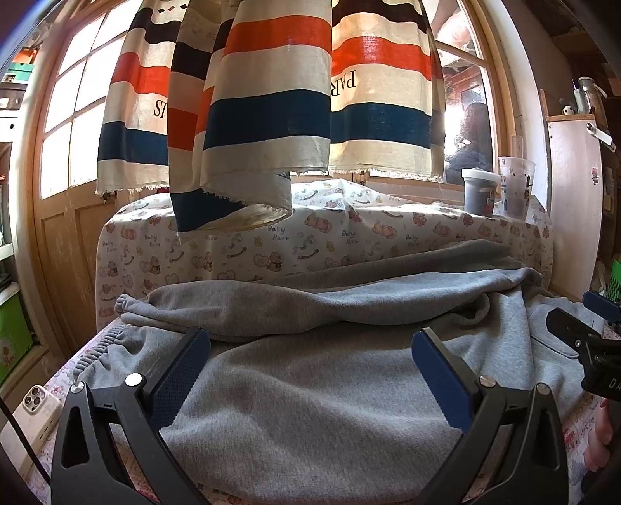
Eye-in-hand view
In camera coordinates, the spot at column 257, row 423 has a depth of 150 mm.
In camera coordinates, the spot at column 415, row 225 has a depth of 413 mm.
In camera coordinates, the spot at column 253, row 227 has a depth of 364 mm.
In camera coordinates, the spot at column 147, row 323 has a depth of 239 mm.
In camera coordinates, the spot at column 384, row 111 has a depth of 311 mm.
In camera coordinates, the spot at column 307, row 335 has a depth of 264 mm.
The camera is separated from the spot at column 141, row 162 by 327 mm.
A straight line from the spot at column 415, row 225 to the spot at column 307, row 335 would be 290 mm long.
